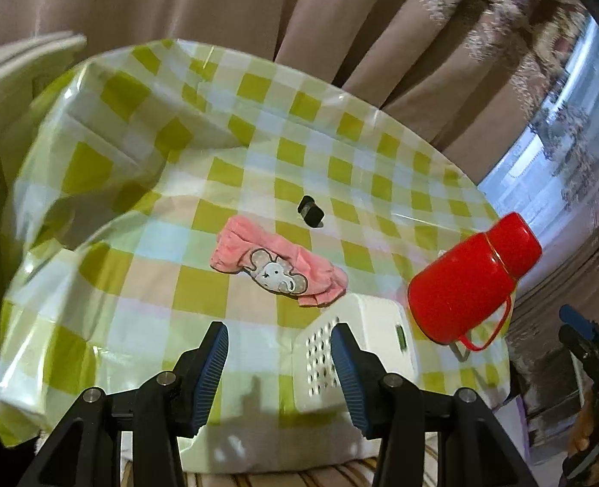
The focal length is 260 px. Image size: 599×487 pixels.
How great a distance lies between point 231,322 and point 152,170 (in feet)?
0.753

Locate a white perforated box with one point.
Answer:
[364,344]

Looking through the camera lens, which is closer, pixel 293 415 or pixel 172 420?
pixel 172 420

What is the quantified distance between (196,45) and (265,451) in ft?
2.103

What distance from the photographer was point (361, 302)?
7.30 inches

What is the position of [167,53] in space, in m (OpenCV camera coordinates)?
(-0.211, -0.327, 0.320)

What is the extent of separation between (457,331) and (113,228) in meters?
0.494

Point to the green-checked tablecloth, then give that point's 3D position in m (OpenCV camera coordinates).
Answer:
(119, 263), at (-0.190, 0.019, 0.234)

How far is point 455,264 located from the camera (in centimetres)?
33.9

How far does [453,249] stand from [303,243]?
0.775ft

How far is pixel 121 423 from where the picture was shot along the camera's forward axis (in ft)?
0.178

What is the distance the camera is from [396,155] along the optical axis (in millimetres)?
597

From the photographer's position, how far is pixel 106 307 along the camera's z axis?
0.199 m

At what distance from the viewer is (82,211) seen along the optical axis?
0.211 metres

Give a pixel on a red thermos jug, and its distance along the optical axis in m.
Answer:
[471,288], 0.312 m

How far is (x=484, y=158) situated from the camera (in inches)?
23.08

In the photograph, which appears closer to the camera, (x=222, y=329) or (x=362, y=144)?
(x=222, y=329)

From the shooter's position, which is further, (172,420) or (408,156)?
(408,156)

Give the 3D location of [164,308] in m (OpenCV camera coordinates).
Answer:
(-0.131, 0.063, 0.230)

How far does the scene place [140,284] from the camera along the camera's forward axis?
9.16 inches
